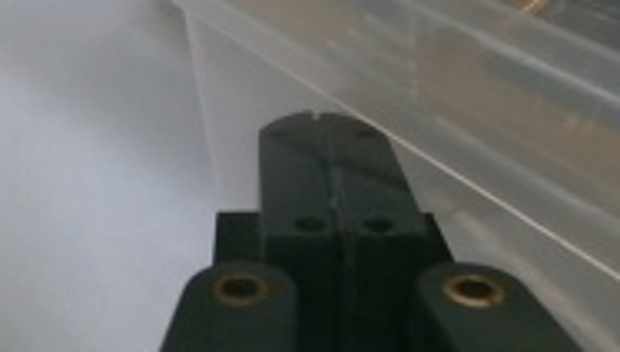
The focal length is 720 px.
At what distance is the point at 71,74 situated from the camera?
247mm

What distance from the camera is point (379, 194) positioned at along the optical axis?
0.285 feet

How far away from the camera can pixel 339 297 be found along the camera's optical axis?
81 millimetres

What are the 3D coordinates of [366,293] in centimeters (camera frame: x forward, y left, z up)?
(8.0, -0.6, -1.3)

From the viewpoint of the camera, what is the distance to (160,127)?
22.5cm

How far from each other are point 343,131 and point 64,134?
0.150 m

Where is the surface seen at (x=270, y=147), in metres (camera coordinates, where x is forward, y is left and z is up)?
(0.096, 0.005, 0.004)

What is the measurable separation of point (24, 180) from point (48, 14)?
3.78 inches

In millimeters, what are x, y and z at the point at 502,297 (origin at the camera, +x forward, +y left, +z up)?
(72, -18, -12)

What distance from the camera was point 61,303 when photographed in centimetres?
17.7

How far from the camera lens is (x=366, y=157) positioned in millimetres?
93

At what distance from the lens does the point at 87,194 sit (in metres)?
0.204

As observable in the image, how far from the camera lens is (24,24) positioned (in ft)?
0.894

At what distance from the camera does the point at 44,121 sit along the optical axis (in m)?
0.228
